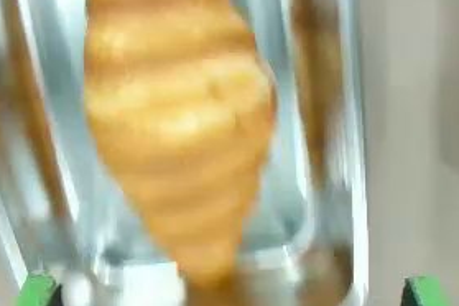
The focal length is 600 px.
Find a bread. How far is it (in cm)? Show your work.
Pixel: (180, 91)
Edges: (84, 101), (275, 101)
Size in pixels = 275 - 84 = 191 px
Actual size ~ 6.7 cm
Depth = focal length * actual size / size in pixels = 600 * 6.7 / 191 = 21.0 cm
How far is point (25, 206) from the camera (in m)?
0.232
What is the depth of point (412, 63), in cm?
24.3
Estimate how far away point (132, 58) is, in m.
0.195
